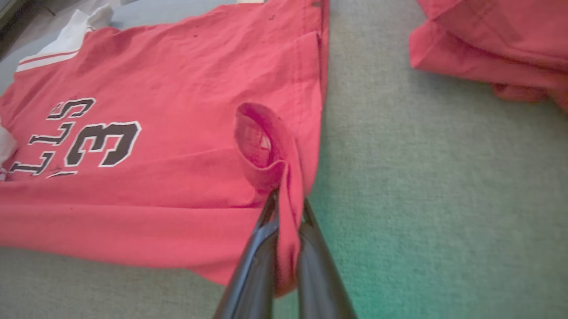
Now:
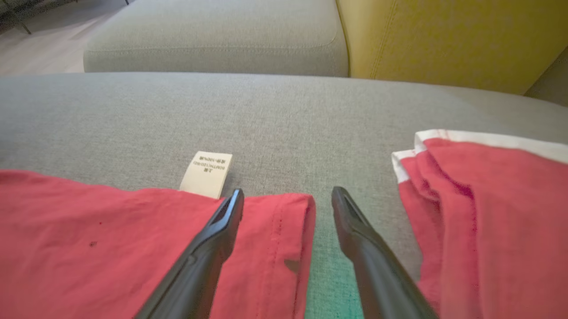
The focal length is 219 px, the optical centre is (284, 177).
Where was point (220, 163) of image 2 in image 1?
out of view
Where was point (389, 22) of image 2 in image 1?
out of view
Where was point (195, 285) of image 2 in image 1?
on the gripper
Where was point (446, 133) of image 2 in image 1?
out of view
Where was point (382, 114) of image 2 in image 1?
out of view
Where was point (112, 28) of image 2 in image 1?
out of view
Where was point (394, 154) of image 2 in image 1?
out of view
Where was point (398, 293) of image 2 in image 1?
on the gripper
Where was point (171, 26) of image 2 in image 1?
out of view
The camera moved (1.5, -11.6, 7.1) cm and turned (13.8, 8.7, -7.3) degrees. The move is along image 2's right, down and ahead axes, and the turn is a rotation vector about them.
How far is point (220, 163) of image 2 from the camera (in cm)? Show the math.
In image 1: out of view, so can't triangulate
Depth ≈ 14.6 cm
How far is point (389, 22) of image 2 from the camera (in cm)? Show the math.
In image 1: out of view, so can't triangulate
Depth ≈ 31.6 cm
